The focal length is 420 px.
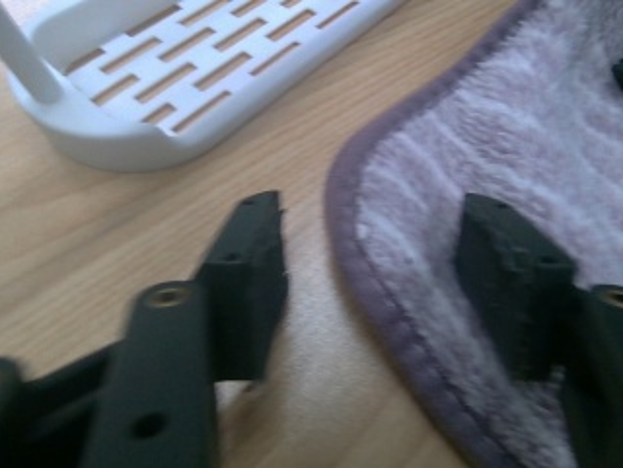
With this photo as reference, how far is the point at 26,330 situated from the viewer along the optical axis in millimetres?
106

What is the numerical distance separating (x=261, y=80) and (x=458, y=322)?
9.5 cm

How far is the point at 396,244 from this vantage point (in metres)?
0.11

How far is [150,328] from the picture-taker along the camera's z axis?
0.07 meters

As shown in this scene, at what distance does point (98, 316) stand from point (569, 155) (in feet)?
0.45

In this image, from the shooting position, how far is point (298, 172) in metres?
0.12

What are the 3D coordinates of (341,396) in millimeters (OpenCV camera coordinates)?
(7, 38, 98)

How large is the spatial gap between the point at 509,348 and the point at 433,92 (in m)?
0.09

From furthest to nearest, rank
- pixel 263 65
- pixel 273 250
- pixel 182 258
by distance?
pixel 263 65, pixel 182 258, pixel 273 250

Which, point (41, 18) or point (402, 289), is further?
point (41, 18)

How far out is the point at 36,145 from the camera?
130 mm

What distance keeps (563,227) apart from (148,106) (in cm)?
12.3

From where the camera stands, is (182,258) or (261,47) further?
(261,47)

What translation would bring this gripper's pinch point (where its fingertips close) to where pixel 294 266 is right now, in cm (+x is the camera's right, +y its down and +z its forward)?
(-2.3, 0.6, 0.2)

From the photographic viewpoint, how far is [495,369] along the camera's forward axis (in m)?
0.09

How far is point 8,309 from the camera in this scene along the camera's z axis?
0.356ft

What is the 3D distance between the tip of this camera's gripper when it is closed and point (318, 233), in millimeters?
18

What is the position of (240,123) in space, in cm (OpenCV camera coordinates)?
(-2.2, -3.4, 13.3)

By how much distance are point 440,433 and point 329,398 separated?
0.086ft

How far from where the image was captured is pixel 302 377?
100 millimetres

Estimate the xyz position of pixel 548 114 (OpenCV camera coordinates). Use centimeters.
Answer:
(7.5, -3.8, 12.8)

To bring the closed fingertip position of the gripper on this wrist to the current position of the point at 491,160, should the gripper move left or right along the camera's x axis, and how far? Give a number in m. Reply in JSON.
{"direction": "right", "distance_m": 0.035}

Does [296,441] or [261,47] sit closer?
[296,441]

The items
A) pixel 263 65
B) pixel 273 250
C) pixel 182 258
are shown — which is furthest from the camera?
pixel 263 65

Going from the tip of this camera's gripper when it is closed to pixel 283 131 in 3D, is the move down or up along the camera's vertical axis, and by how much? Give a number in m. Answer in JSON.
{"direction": "up", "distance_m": 0.034}

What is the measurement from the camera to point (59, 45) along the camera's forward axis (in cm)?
13.6

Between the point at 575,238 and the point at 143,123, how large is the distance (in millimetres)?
114
